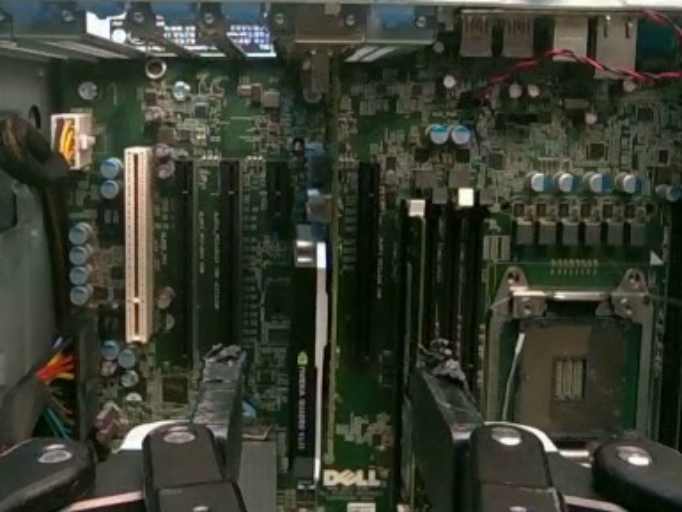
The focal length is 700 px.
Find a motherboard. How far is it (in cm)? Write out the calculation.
Pixel: (457, 208)
Edges: (88, 314), (671, 275)
Apparent size = √((671 − 88)² + (314 − 275)²) = 584 px
Real size ≈ 26.8 cm
Depth = focal length × real size / apparent size = 700 × 26.8 / 584 = 32.1 cm
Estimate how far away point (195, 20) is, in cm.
20.1
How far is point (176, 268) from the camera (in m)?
0.317
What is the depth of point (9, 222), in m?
0.270
